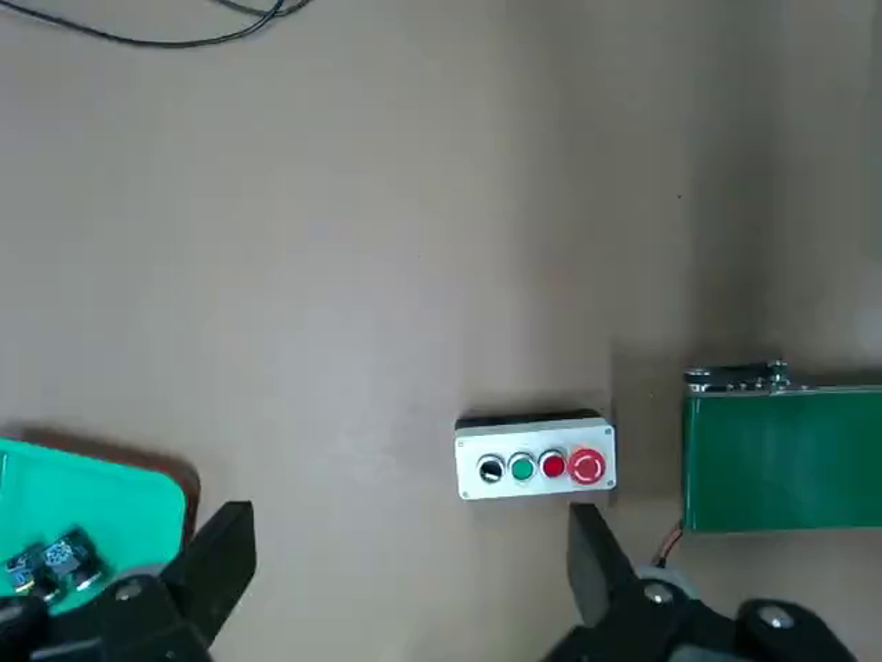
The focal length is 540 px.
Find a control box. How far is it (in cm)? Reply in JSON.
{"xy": [536, 457], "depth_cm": 57.1}
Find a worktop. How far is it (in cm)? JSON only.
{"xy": [415, 207], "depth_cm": 60.7}
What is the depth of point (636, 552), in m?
0.655
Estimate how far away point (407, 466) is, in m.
0.649
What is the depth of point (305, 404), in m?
0.642
